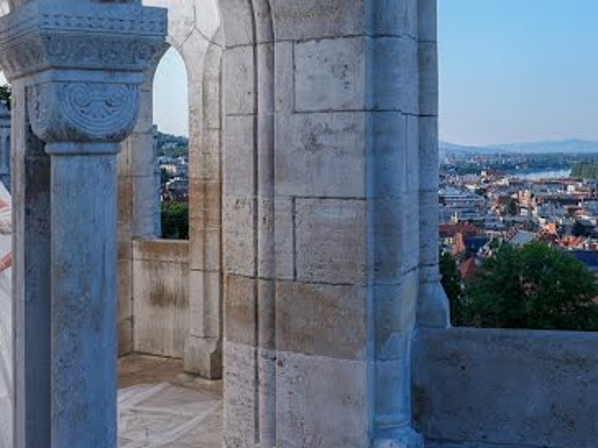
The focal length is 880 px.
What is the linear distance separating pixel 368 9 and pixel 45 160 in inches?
65.6

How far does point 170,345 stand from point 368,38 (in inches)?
183

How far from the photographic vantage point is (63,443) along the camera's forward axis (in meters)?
3.10

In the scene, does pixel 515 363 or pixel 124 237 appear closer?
pixel 515 363

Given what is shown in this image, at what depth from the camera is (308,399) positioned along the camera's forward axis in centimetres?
428

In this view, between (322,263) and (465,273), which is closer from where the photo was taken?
(322,263)

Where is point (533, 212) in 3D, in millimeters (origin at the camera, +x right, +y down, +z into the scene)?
(20036, -1152, 77899)

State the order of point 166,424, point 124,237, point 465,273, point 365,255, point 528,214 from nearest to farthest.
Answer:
1. point 365,255
2. point 166,424
3. point 124,237
4. point 465,273
5. point 528,214

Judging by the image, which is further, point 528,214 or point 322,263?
point 528,214

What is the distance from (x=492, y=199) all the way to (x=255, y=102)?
77.0 m

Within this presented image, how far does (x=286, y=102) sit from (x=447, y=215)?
67.2m

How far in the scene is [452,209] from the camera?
238ft

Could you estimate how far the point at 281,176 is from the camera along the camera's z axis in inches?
169

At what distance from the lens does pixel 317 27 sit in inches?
163

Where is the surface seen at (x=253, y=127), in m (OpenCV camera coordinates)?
(-0.22, -0.48, 4.33)

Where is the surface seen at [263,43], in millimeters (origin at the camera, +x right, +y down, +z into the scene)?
(-175, -894, 4298)

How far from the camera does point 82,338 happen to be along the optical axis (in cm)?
307

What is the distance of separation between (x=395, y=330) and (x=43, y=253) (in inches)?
67.4

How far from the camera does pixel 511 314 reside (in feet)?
56.1

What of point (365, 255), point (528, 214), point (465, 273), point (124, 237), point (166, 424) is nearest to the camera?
point (365, 255)

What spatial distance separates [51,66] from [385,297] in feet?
6.47

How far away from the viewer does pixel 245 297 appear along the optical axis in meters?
4.44

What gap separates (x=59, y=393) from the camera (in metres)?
3.09
